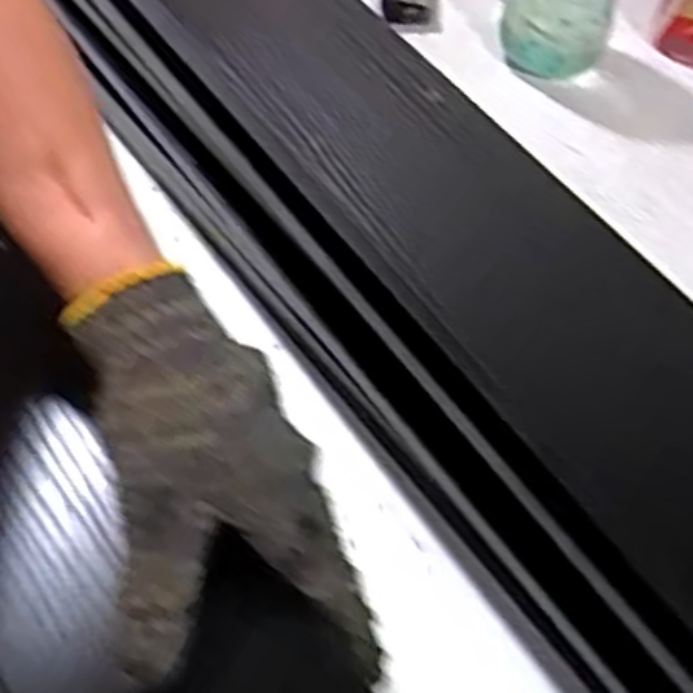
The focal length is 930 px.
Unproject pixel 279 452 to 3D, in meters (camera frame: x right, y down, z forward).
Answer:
(-0.024, 0.038, 0.339)

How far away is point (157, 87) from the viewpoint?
1.761 ft

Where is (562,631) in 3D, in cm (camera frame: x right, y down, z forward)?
(9.1, 12.0, 40.4)

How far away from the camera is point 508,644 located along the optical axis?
449 mm

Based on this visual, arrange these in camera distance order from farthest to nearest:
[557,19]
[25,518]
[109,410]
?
[557,19] → [25,518] → [109,410]

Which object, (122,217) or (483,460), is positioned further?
(483,460)

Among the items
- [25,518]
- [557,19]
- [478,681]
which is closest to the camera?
[25,518]

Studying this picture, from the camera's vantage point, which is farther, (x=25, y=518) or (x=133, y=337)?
(x=25, y=518)

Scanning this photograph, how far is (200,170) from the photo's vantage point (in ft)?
1.742

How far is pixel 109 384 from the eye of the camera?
32.7cm

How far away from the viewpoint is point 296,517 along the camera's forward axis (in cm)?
33.3

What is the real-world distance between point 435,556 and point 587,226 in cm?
17.8

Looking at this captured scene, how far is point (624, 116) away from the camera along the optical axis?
2.217 feet

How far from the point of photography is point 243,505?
0.330 metres

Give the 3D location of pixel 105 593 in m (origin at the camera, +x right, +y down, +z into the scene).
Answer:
(-0.090, 0.092, 0.354)

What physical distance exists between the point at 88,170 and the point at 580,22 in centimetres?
42.5

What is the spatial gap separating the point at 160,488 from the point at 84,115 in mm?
145

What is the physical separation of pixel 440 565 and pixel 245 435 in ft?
0.581

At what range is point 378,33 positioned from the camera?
1.548 ft

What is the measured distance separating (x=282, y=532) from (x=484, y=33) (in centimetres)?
53.6

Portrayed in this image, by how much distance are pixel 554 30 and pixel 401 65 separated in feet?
0.770

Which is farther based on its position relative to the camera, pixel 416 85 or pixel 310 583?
pixel 416 85

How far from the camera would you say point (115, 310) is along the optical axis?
33.1 cm
